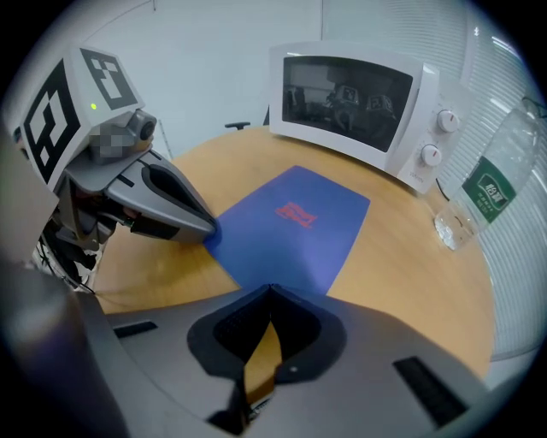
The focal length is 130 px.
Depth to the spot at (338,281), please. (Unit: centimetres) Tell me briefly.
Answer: I'd estimate 10.9 cm.
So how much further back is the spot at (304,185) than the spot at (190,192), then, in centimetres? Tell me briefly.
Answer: 8.2 cm, approximately.
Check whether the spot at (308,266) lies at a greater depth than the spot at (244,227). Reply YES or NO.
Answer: NO
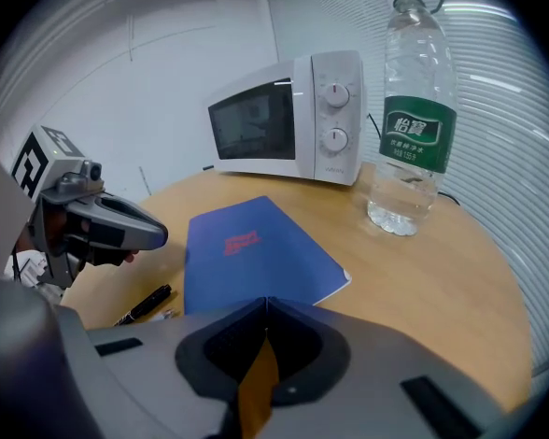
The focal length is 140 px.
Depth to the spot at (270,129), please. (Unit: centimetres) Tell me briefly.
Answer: I'd estimate 28.0 cm.
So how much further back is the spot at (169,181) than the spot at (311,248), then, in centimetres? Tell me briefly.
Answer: 96.9 cm, approximately.
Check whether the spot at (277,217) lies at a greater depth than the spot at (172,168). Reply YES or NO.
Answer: NO
